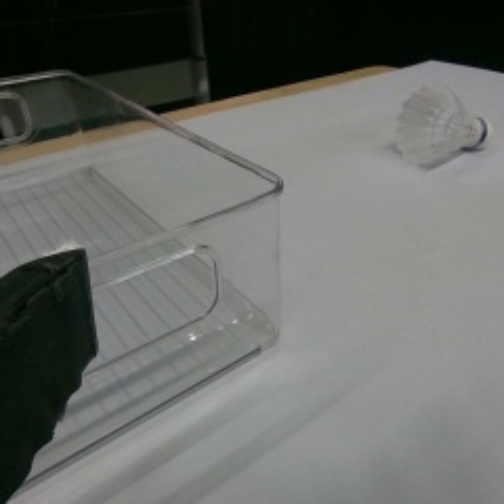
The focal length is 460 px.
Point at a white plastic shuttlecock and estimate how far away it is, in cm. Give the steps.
Location: (439, 131)
Endpoints: (404, 103), (459, 151)
Size in the image = sqrt((459 - 404)^2 + (151 - 103)^2) = 73 px
Real size: about 6.1 cm
Distance = focal length * real size / size in the image = 460 * 6.1 / 73 = 38.4 cm
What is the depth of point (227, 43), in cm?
172.9
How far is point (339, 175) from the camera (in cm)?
35.5
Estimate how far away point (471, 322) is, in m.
0.219
